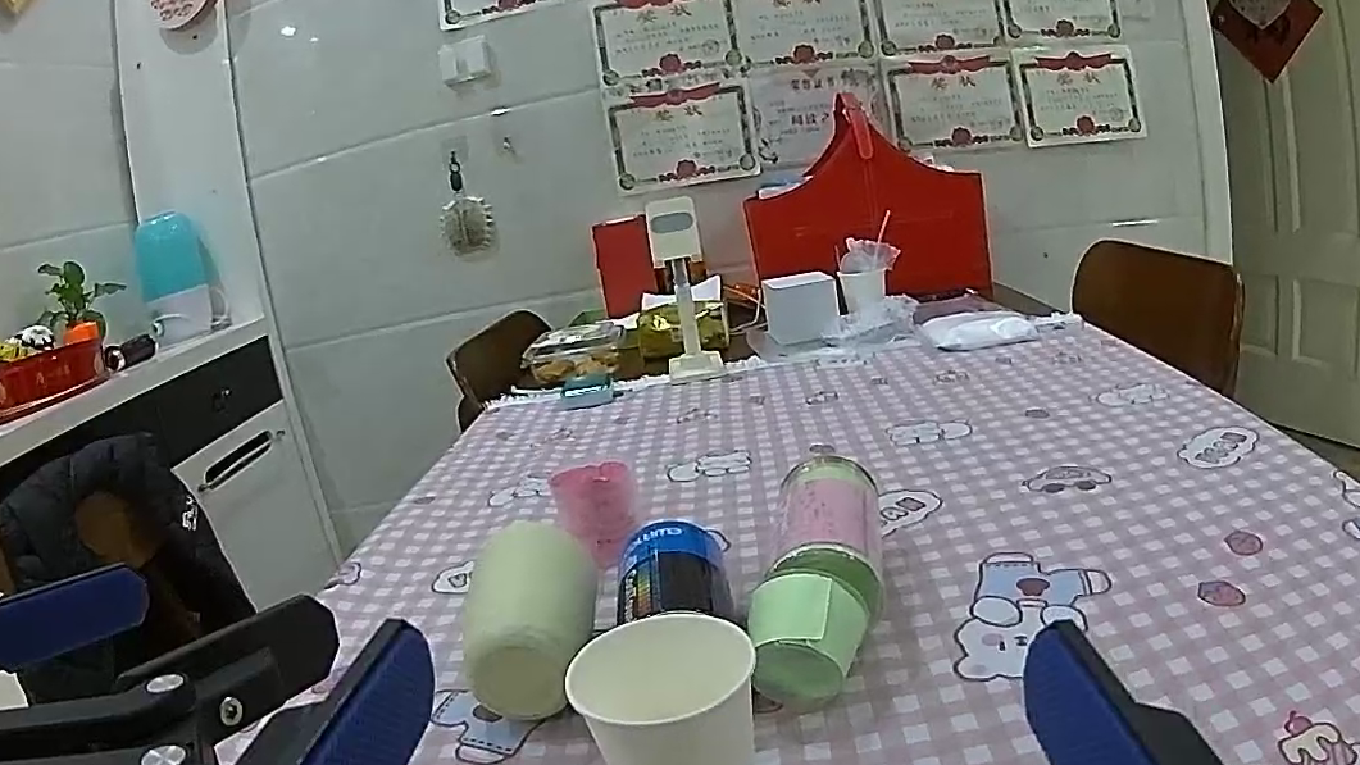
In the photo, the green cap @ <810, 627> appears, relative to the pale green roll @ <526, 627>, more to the right.
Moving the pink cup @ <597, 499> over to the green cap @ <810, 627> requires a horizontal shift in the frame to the right.
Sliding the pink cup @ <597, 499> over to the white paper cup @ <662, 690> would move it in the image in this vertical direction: down.
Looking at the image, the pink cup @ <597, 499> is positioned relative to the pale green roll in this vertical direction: up.
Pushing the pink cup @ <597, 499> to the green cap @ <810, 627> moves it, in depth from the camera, closer
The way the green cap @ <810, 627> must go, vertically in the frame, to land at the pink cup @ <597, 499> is up.
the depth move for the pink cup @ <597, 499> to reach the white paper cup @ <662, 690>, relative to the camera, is closer
